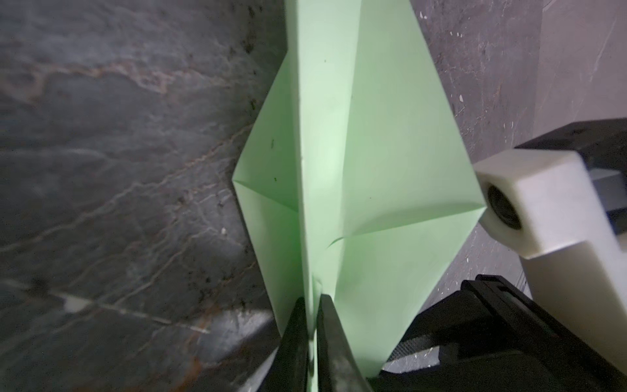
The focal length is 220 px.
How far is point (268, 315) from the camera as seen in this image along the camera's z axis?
0.09 meters

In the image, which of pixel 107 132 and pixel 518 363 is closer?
pixel 107 132

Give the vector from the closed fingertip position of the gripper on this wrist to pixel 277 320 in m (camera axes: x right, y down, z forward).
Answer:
(-0.013, 0.000, -0.006)

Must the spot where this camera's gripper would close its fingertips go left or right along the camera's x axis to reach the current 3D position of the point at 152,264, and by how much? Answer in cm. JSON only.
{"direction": "left", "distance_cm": 4.4}

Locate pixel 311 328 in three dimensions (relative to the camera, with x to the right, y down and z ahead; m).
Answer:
(0.000, 0.050, 0.081)

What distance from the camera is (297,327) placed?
3.05 inches

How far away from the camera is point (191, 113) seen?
6.4cm

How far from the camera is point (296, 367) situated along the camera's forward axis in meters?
0.07

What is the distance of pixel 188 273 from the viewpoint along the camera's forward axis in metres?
0.07

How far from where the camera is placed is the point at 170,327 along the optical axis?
65 millimetres

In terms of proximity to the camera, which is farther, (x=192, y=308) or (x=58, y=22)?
(x=192, y=308)

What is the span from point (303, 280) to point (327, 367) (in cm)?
2.4

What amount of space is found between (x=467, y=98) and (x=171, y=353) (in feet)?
0.84

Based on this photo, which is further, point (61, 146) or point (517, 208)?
point (517, 208)

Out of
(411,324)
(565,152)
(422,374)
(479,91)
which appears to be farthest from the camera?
(479,91)

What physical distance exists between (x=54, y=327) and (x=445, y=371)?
0.406ft

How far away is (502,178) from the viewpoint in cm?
7.7

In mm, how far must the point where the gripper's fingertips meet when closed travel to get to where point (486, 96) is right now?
268

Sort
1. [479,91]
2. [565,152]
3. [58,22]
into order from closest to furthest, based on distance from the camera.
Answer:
[58,22], [565,152], [479,91]

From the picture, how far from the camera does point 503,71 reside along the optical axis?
264mm

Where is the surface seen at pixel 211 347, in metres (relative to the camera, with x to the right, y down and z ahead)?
(-0.034, 0.051, 0.074)

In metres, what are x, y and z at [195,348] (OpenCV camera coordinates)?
(-0.038, 0.049, 0.070)

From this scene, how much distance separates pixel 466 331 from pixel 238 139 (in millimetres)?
132

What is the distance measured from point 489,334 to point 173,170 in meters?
0.15

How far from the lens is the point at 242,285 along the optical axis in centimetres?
7.8

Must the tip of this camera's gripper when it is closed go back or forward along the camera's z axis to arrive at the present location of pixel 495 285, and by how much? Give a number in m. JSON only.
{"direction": "forward", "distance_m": 0.028}

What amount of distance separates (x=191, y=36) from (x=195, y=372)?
9.7 cm
